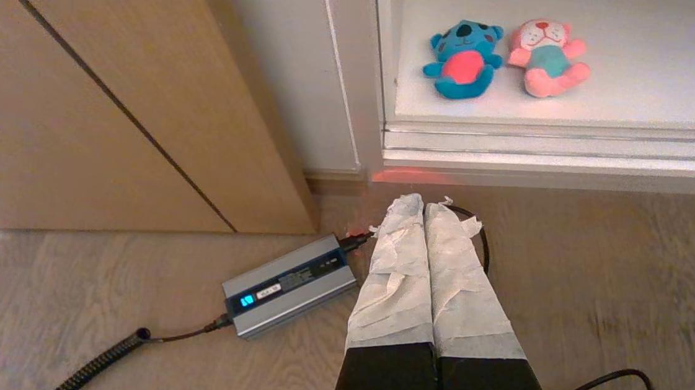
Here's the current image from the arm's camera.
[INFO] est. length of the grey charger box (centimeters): 22.1
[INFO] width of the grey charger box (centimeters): 10.9
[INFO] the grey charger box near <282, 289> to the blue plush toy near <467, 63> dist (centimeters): 54.7
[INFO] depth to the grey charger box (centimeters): 71.3
